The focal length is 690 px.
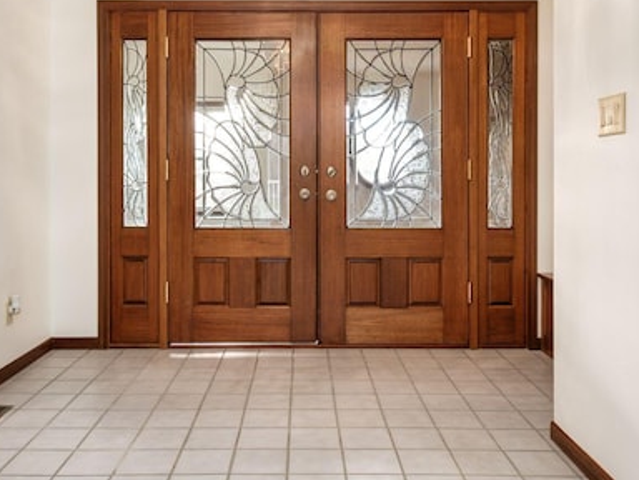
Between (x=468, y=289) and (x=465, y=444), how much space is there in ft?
5.41

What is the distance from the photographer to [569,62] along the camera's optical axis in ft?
8.48

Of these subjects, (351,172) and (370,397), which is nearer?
(370,397)

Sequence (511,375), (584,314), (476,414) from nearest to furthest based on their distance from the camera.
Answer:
(584,314) < (476,414) < (511,375)

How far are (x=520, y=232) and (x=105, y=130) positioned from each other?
2663 mm

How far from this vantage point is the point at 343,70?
425 cm

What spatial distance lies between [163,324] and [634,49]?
321 cm

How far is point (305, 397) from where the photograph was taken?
134 inches

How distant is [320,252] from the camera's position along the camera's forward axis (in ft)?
14.2

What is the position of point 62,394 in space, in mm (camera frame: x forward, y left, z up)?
(3470, 1271, -757)

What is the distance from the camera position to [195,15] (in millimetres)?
4211

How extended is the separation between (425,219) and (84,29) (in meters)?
2.44

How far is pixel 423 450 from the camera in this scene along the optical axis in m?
2.73

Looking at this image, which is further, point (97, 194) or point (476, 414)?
point (97, 194)

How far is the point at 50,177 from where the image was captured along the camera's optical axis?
430 cm

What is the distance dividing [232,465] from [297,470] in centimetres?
25

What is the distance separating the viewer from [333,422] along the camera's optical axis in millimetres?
3047

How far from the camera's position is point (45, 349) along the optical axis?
4261 millimetres

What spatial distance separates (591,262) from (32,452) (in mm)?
2215

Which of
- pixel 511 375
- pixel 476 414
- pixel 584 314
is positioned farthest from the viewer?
pixel 511 375

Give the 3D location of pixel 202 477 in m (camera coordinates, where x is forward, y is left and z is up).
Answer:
(2.50, 0.41, -0.83)

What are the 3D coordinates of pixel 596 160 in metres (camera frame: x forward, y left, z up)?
(2.34, -0.95, 0.27)
